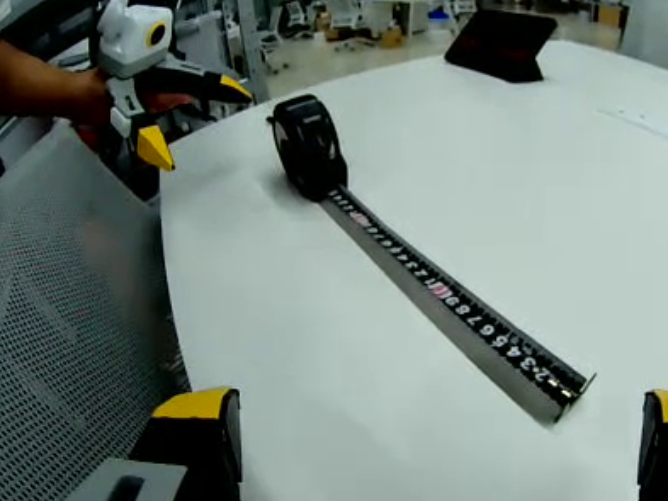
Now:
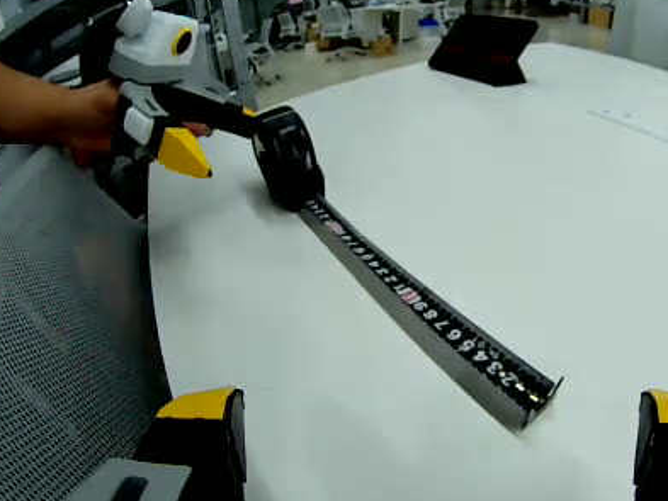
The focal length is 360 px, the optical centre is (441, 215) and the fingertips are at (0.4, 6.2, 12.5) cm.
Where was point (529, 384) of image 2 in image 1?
[562, 380]
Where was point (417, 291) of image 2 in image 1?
[448, 286]
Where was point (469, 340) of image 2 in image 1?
[502, 336]
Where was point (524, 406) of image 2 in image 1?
[558, 401]
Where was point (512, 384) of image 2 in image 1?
[545, 379]
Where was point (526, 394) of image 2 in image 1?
[558, 390]
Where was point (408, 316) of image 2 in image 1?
[440, 311]
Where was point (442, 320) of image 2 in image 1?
[475, 315]
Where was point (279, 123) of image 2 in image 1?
[304, 111]
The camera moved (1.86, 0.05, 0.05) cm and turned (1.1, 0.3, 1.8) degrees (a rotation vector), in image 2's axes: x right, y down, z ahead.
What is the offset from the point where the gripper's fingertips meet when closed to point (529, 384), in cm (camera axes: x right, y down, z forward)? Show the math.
Same point in image 1: (562, 380)
Lens distortion: too large to triangulate
Estimated depth ≈ 15.6 cm
Right of the camera ≈ 4.2 cm
Down from the camera ≈ 8.1 cm
From the fingertips = (right, down, depth) - fingertips = (4.2, 8.1, 15.6) - (0.4, 6.2, 12.5) = (3.8, 1.9, 3.1) cm
If I closed now, would that point be between the fingertips? no
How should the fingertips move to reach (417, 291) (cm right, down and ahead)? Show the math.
Same point in image 1: (448, 286)
Lens distortion: small
Corrected for the turn = (448, 286) rotated by (-1.1, -0.3, -1.8) degrees = (448, 293)
Disparity in x = 448 - 417 = 31 px
Pixels from centre = 448 - 441 = 7 px
Depth = (focal length × move right - pixels from centre × move ahead) / disparity = (360 × 1.86 - 7 × 0.05) / 31 = (669.6 - 0.35) / 31 = 669.25 / 31 = 21.6 cm
Right of the camera = (x - centre x) × depth / focal length = (417 - 441) × 21.6 / 360 = -1.4 cm
Down from the camera = (y - centre y) × depth / focal length = (291 - 215) × 21.6 / 360 = 4.6 cm
From the fingertips = (right, down, depth) - fingertips = (-1.4, 4.6, 21.6) - (0.4, 6.2, 12.5) = (-1.8, -1.6, 9.1) cm
If I closed now, would that point be between the fingertips? no
